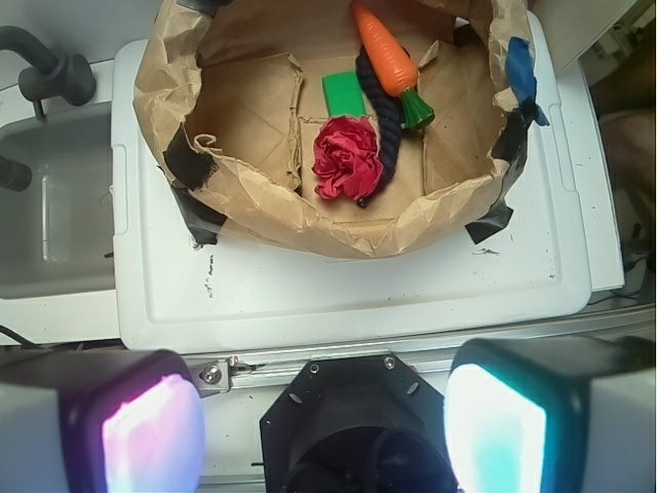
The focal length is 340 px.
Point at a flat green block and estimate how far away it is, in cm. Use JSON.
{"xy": [344, 92], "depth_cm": 28.1}
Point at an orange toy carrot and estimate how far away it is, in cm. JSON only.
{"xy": [385, 49], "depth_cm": 26.3}
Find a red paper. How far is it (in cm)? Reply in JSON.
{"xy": [349, 158], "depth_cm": 23.7}
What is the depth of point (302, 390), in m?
0.27
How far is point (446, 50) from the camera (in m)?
0.29
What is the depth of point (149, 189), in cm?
29.9
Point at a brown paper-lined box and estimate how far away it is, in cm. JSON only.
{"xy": [169, 92], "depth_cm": 19.0}
